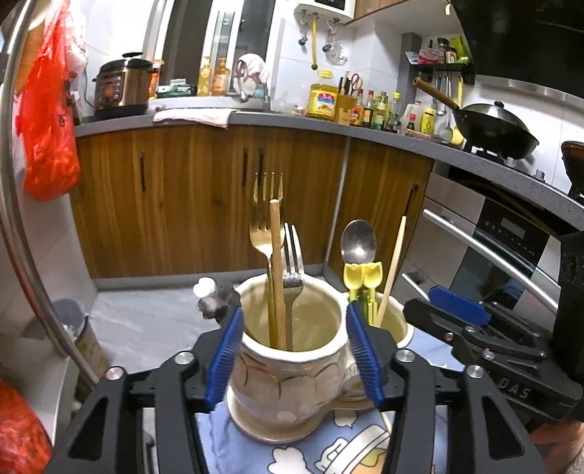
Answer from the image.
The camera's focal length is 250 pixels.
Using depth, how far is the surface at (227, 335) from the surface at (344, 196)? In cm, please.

It comes to 104.1 centimetres.

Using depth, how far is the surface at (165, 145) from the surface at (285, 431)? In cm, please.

It comes to 92.0 centimetres.

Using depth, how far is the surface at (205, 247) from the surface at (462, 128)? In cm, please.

It comes to 112.5 centimetres.

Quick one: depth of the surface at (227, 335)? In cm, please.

About 9.5 centimetres.

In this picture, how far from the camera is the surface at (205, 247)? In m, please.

1.032 metres or so.

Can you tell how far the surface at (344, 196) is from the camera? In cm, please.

Around 107.8 centimetres.

